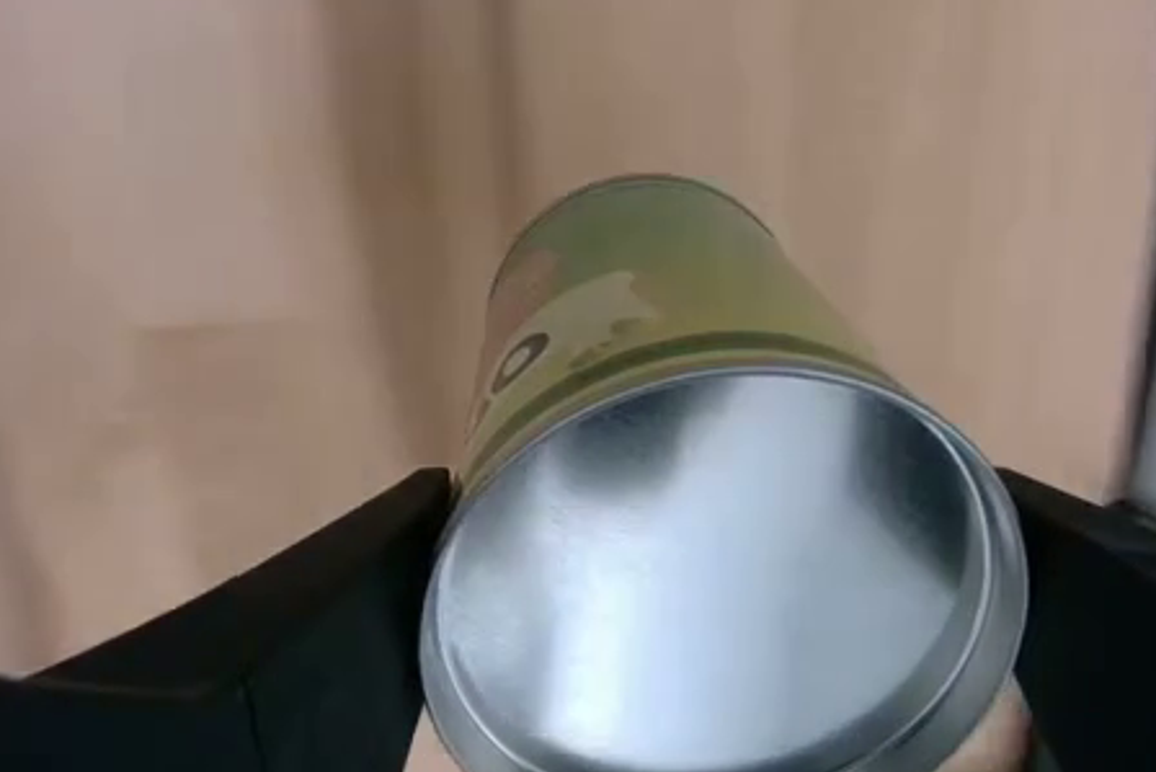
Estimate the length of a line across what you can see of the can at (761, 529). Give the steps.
Real size ≈ 6.4 cm
Endpoints: (462, 466), (1025, 585)
Size in pixels = sqrt((1025 - 462)^2 + (585 - 466)^2) = 575 px
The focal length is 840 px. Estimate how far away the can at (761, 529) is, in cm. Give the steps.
Distance = focal length * real size / size in pixels = 840 * 6.4 / 575 = 9.3 cm
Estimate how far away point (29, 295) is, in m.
0.244
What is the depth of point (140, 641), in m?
0.063
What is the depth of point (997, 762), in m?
0.413
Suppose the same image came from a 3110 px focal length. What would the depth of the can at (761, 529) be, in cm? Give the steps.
Distance = focal length * real size / size in pixels = 3110 * 6.4 / 575 = 34.6 cm
